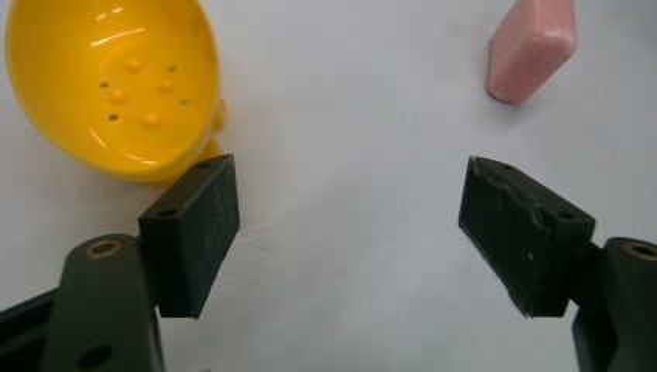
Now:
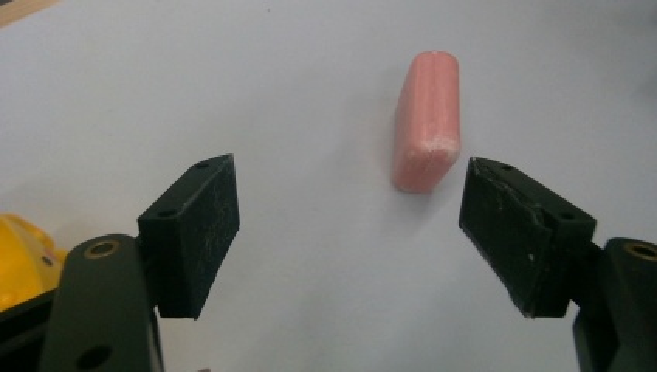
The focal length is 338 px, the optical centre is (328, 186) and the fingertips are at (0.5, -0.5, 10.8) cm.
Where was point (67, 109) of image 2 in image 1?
out of view
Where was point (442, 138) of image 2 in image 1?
[564, 30]
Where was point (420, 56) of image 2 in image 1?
out of view
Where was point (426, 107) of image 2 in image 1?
[548, 7]
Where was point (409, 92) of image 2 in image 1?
[521, 7]
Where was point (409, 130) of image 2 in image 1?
[528, 25]
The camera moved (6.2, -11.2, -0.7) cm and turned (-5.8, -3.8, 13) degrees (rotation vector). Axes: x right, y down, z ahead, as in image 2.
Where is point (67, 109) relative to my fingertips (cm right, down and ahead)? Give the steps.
Same point in image 1: out of view, so can't triangulate
Estimated depth ≈ 24.9 cm
Right of the camera ≈ -19.5 cm
Down from the camera ≈ -5.8 cm
Offset = (right, down, depth) - fingertips = (-19.5, -5.8, 24.9) - (0.5, -0.5, 10.8) = (-20.0, -5.3, 14.1) cm
Would the fingertips close on that exact spot? no
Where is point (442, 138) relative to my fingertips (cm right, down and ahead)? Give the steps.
Same point in image 1: (564, 30)
Lens distortion: small
Corrected for the turn = (564, 30) rotated by (5.8, 3.8, -13) degrees = (565, -82)
Disparity in y = -82 - 138 = -220 px
Pixels from centre = -82 - 186 = -268 px
Depth = (focal length * move down - pixels from centre * move ahead) / disparity = (338 * (-11.2) - (-268) * (-0.7)) / (-220) = (-3785.6 - 187.6) / (-220) = -3973.2 / (-220) = 18.1 cm
Right of the camera = (x - centre x) * depth / focal length = (442 - 328) * 18.1 / 338 = 6.1 cm
Down from the camera = (y - centre y) * depth / focal length = (138 - 186) * 18.1 / 338 = -2.6 cm
Offset = (right, down, depth) - fingertips = (6.1, -2.6, 18.1) - (0.5, -0.5, 10.8) = (5.6, -2.1, 7.3) cm
Would the fingertips close on that exact spot? no
